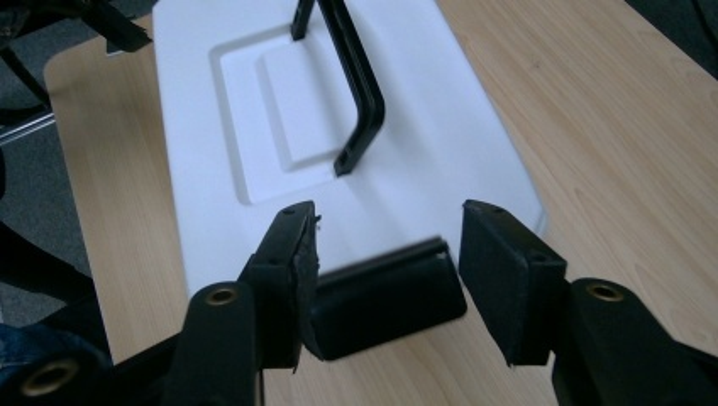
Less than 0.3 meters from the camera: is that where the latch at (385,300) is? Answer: yes
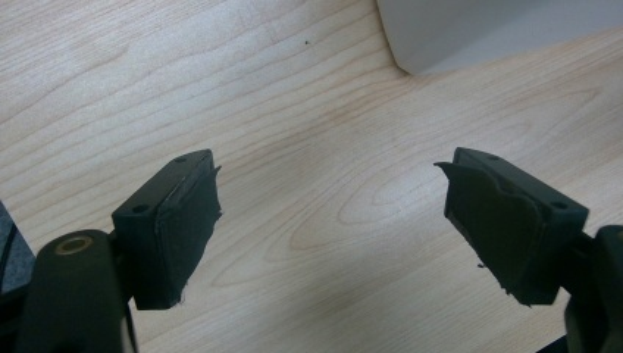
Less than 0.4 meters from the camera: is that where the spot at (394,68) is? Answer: yes
